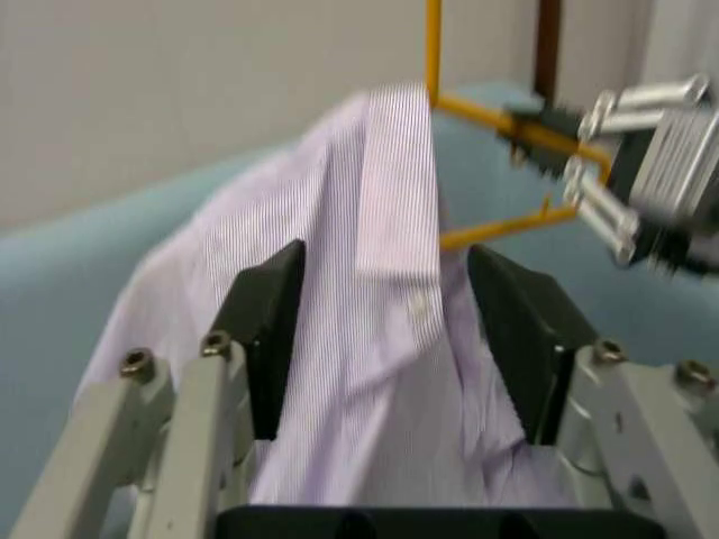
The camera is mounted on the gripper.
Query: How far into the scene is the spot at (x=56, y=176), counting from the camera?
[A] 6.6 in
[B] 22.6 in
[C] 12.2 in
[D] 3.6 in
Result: B
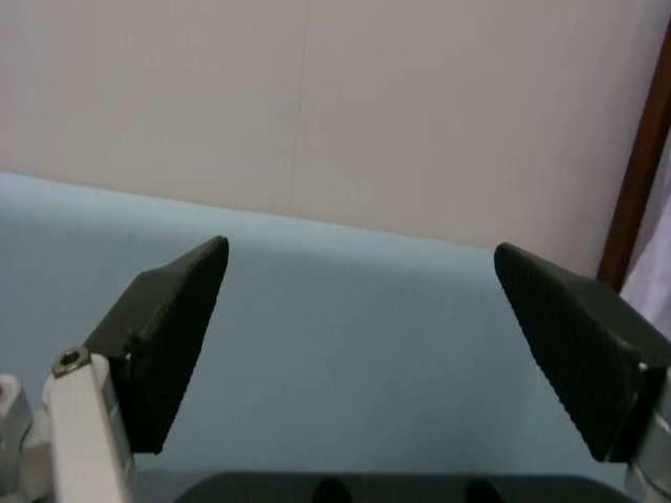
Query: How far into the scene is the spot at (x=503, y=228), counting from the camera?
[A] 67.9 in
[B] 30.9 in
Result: B
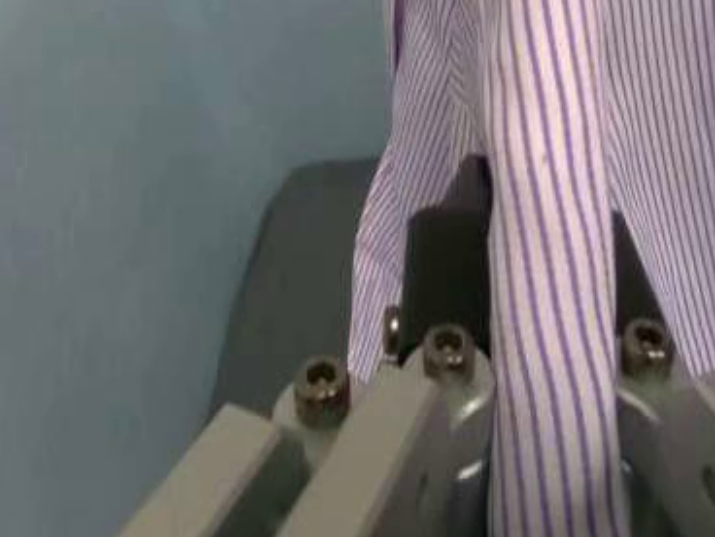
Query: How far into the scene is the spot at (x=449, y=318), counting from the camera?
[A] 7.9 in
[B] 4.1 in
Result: B
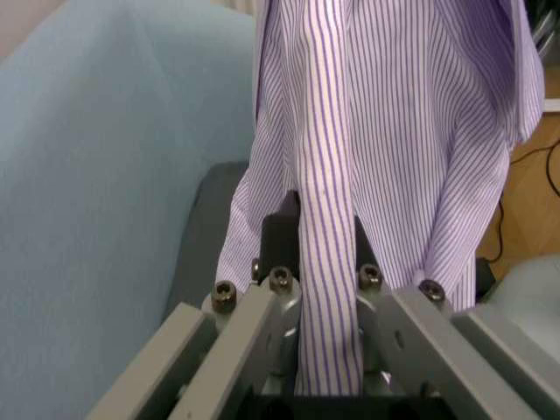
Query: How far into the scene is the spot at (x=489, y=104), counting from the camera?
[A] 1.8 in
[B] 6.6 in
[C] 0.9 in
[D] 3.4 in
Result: B
